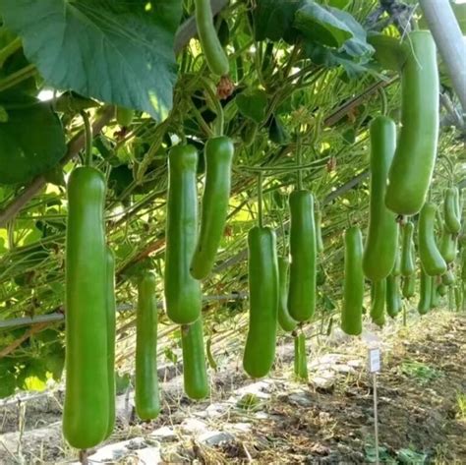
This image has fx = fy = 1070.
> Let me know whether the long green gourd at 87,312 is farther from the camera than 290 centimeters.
no
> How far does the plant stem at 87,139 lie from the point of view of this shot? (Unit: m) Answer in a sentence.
The plant stem at 87,139 sits 1.84 meters from the camera.
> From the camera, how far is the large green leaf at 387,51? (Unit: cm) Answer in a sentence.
From where the picture was taken, the large green leaf at 387,51 is about 190 centimeters away.
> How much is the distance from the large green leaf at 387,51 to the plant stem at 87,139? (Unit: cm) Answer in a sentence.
The Euclidean distance from the large green leaf at 387,51 to the plant stem at 87,139 measures 55 centimeters.
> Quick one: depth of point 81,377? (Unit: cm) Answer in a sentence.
Point 81,377 is at a depth of 175 centimeters.
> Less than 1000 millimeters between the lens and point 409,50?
no
